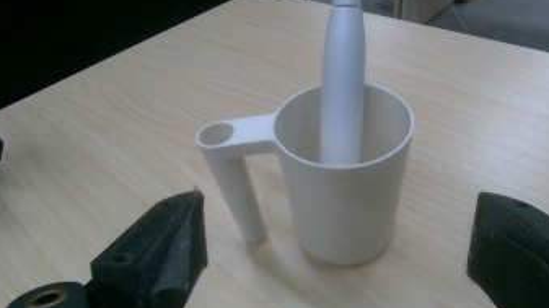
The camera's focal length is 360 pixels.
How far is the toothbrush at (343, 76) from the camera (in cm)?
19.3
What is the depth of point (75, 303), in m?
0.059
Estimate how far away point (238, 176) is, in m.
0.206
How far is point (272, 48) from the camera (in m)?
0.459
